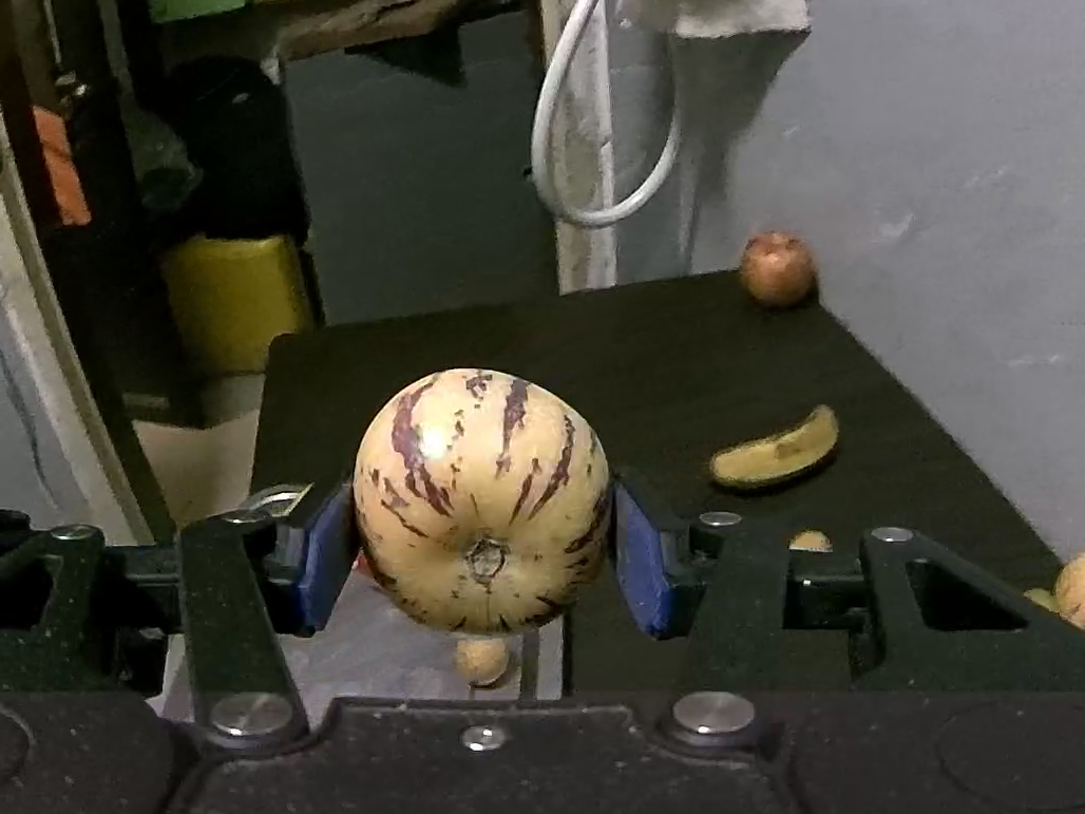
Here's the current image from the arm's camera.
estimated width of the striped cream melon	47mm.
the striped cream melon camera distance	123mm.
